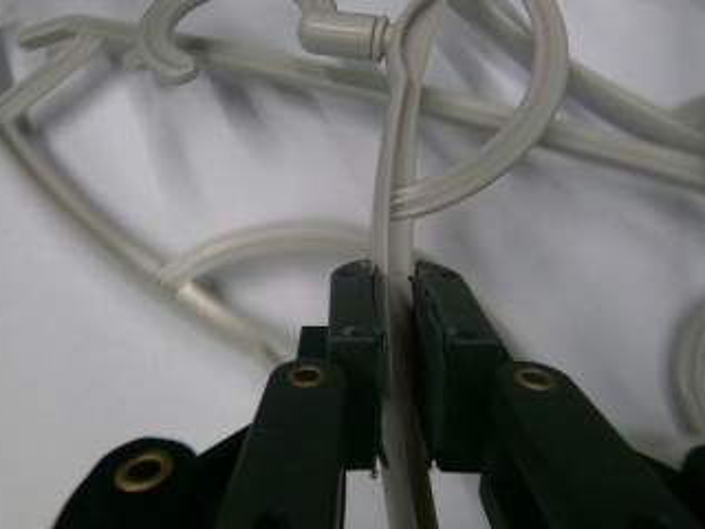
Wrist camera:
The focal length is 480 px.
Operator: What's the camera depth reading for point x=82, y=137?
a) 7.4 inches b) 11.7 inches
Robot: a
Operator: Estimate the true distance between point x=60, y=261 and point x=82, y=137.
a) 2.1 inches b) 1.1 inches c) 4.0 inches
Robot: a
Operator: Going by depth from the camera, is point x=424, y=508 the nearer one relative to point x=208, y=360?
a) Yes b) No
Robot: a
